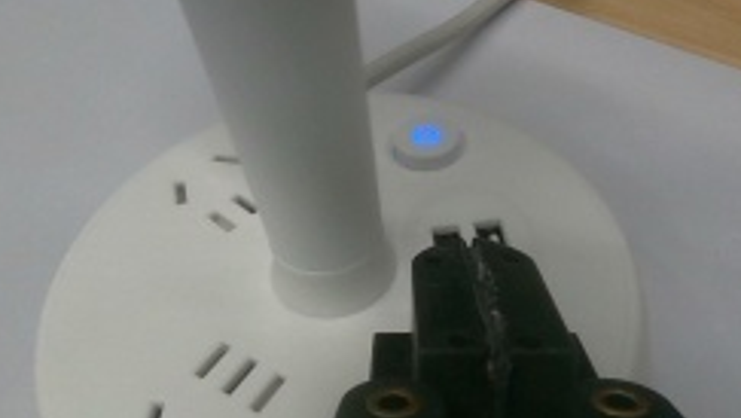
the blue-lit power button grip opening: 0.6 inches
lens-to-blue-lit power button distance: 5.8 inches
